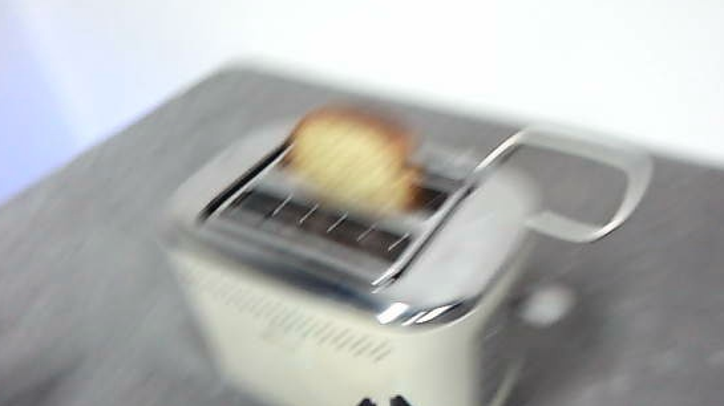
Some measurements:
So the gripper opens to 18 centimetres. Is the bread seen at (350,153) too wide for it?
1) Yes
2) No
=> 2
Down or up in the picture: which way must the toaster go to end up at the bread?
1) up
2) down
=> 1
